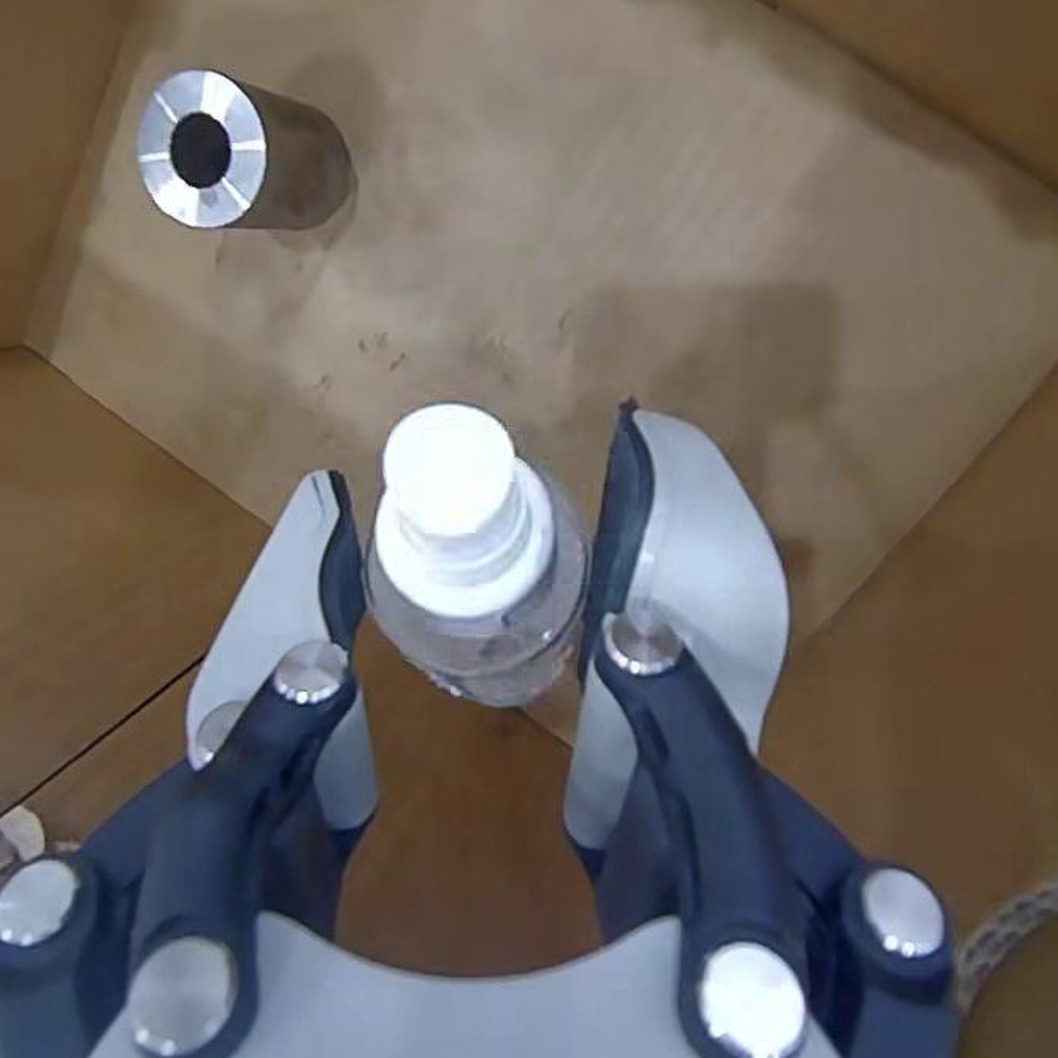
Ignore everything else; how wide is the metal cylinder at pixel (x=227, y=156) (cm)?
3.7 cm
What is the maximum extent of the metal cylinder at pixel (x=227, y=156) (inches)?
2.3 in
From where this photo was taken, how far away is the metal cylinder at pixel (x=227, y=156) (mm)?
198 mm
